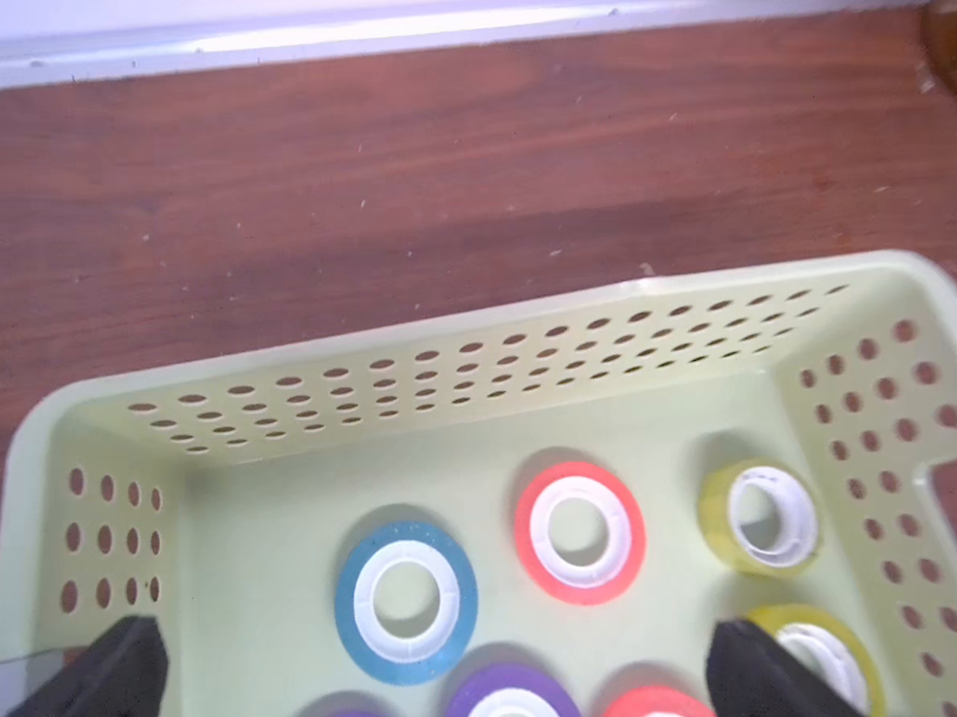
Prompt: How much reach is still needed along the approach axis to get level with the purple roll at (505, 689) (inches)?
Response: 2.2 in

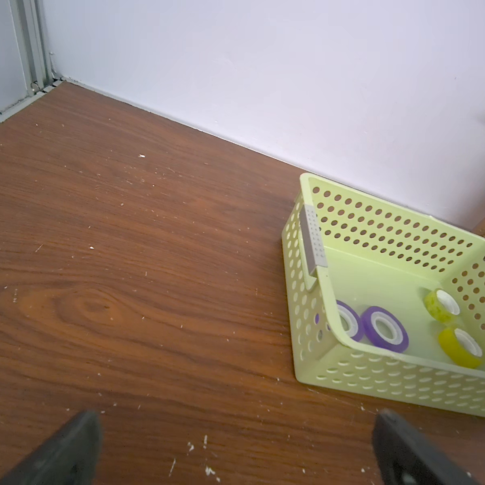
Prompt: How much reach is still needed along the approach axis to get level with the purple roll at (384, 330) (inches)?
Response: 7.0 in

